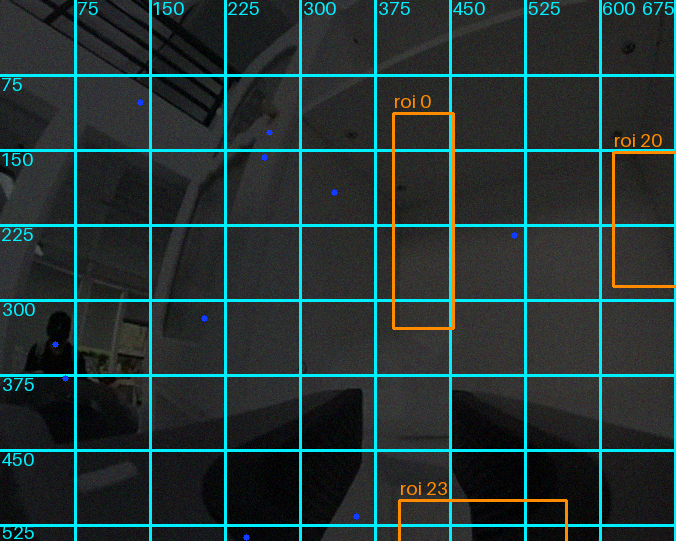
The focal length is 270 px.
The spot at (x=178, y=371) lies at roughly 27.6 cm from the camera.
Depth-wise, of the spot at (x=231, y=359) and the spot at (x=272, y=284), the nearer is the spot at (x=231, y=359).
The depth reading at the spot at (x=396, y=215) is 44.2 cm.
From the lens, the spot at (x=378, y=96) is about 24.9 cm away.
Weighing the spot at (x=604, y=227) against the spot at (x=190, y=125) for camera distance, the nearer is the spot at (x=604, y=227).
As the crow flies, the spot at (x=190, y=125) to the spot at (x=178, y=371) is 209.0 cm.
